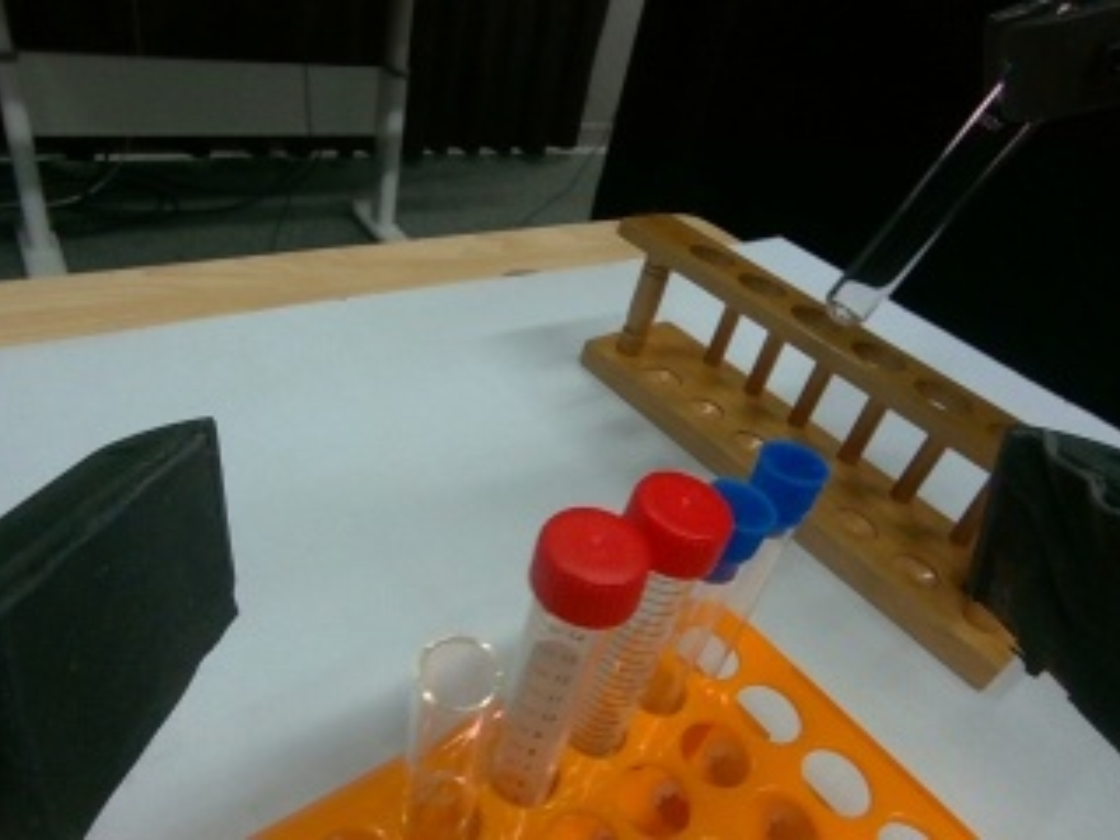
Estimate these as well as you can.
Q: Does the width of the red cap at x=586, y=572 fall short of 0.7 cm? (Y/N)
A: N
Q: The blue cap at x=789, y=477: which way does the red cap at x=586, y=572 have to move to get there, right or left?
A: Right
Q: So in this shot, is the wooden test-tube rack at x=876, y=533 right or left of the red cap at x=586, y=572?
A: Right
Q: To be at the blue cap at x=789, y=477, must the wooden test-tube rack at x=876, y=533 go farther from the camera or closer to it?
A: Closer
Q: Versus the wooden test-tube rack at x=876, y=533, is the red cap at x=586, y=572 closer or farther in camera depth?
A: Closer
